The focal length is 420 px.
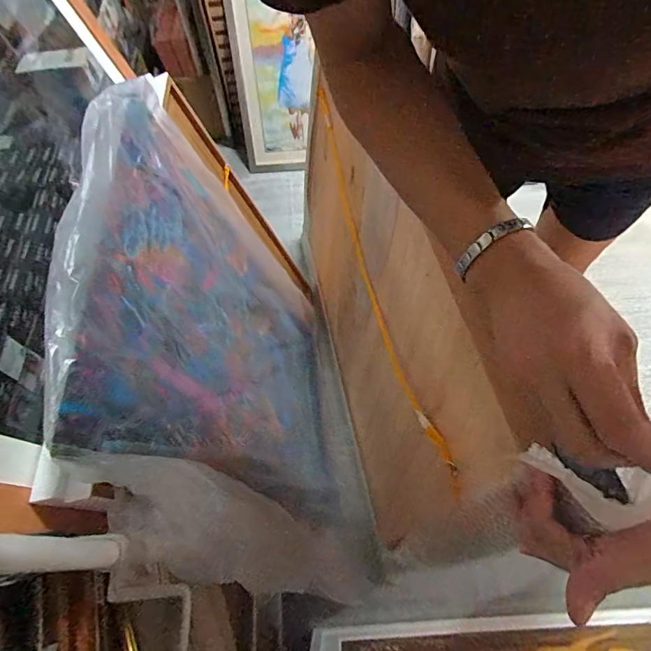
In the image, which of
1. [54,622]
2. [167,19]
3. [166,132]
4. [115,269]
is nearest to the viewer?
[54,622]

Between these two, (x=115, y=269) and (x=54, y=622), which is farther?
(x=115, y=269)

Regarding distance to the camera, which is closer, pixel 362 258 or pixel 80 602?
pixel 80 602

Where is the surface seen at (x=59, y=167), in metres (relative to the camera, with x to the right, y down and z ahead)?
(-0.434, -0.257, 0.684)

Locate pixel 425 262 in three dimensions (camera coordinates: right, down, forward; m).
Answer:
(0.125, -0.079, 0.521)

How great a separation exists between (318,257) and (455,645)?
912 millimetres

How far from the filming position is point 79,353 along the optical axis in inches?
14.10

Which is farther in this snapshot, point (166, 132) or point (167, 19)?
point (167, 19)

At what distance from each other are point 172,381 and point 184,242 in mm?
216

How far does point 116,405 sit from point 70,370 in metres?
0.055

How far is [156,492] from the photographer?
0.372 m

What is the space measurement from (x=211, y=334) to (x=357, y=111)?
0.358 m

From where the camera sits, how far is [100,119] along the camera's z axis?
0.490 m

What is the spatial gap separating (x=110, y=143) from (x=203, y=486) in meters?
0.405

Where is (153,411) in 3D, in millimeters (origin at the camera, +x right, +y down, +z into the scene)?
(-176, 88, 429)

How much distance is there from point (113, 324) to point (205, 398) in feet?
0.534

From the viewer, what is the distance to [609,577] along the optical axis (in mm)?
253

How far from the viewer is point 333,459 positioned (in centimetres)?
99.5

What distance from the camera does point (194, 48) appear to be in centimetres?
146.4

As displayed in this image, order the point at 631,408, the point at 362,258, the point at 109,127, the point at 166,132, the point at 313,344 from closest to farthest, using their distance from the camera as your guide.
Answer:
1. the point at 631,408
2. the point at 109,127
3. the point at 166,132
4. the point at 362,258
5. the point at 313,344

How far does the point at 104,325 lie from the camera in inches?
15.42

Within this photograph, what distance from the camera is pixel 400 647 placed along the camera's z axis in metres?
0.724

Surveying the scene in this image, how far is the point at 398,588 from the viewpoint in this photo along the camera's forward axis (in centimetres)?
88.6
